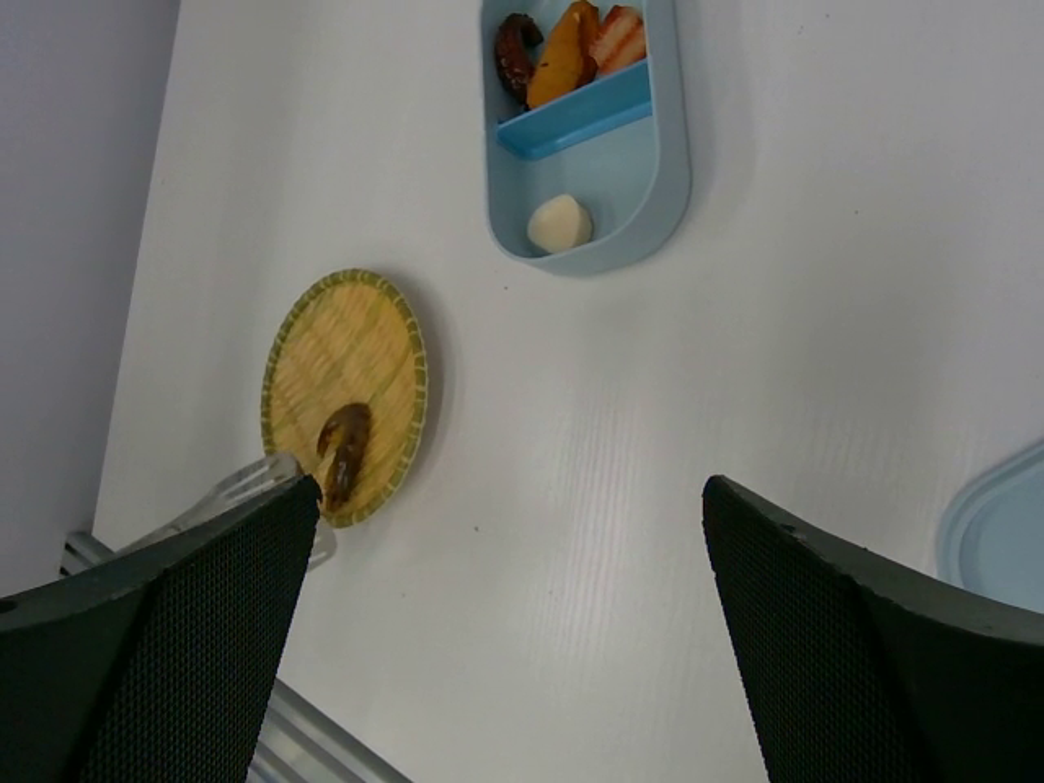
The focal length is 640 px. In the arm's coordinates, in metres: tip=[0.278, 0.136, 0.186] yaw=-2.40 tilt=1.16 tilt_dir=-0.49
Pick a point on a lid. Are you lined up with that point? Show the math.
Lid: at (990, 534)
Going straight down, the gripper lands at: (745, 494)
Offset right in the image: about 0.090 m
Offset up in the image: about -0.016 m
Image right, in the arm's axes = (cos(yaw), sin(yaw)) = (cos(-2.40), sin(-2.40)) = (-0.737, -0.675)
Image up, in the arm's axes = (-sin(yaw), cos(yaw)) = (0.675, -0.737)
Move = offset right * image right + offset up * image up = 0.090 * (-0.737, -0.675) + (-0.016) * (0.675, -0.737) = (-0.077, -0.049) m
Goal = tip + move = (0.278, 0.136) + (-0.077, -0.049) = (0.201, 0.087) m
Distance to move = sqrt((-0.077)^2 + (-0.049)^2) = 0.091 m
Lined up (within 0.02 m)? 0.091 >= 0.02, so no
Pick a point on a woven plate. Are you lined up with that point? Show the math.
Woven plate: at (349, 346)
Going straight down, the gripper lands at: (745, 494)
Offset right in the image: about -0.269 m
Offset up in the image: about 0.106 m
Image right, in the arm's axes = (cos(yaw), sin(yaw)) = (cos(-2.40), sin(-2.40)) = (-0.737, -0.675)
Image up, in the arm's axes = (-sin(yaw), cos(yaw)) = (0.675, -0.737)
Move = offset right * image right + offset up * image up = -0.269 * (-0.737, -0.675) + 0.106 * (0.675, -0.737) = (0.270, 0.103) m
Goal = tip + move = (0.278, 0.136) + (0.270, 0.103) = (0.548, 0.239) m
Distance to move = sqrt(0.270^2 + 0.103^2) = 0.289 m
Lined up (within 0.02 m)? 0.289 >= 0.02, so no
